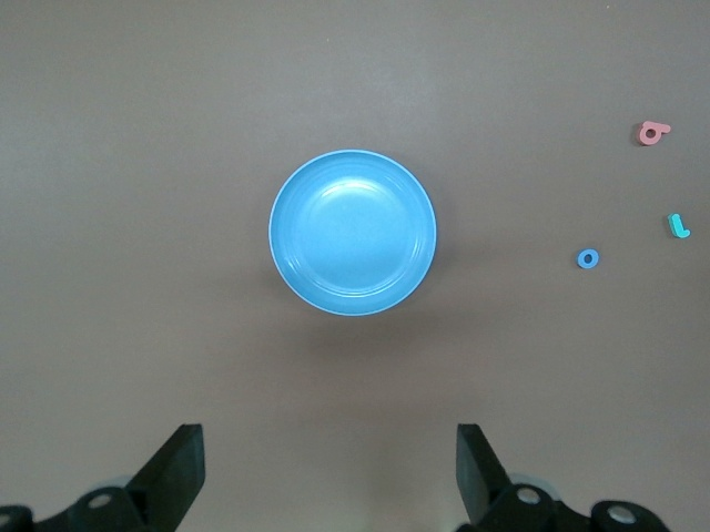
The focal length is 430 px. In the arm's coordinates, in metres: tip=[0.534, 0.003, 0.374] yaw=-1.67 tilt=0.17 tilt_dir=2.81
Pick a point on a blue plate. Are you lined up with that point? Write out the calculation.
Blue plate: pixel (353, 222)
Spot straight below the gripper: (361, 244)
Offset right in the picture ≈ -0.010 m
Offset up in the picture ≈ 0.027 m
Picture right, in the arm's axes = (cos(yaw), sin(yaw)) = (cos(-1.67), sin(-1.67)) = (-0.099, -0.995)
Picture up, in the arm's axes = (-sin(yaw), cos(yaw)) = (0.995, -0.099)
Move = offset right × picture right + offset up × picture up = -0.010 × (-0.099, -0.995) + 0.027 × (0.995, -0.099) = (0.028, 0.007) m
Target = tip + move = (0.534, 0.003) + (0.028, 0.007) = (0.562, 0.010) m
Length of the move = √(0.028² + 0.007²) = 0.029 m
Lined up (within 0.02 m)? 0.029 ≥ 0.02, so no
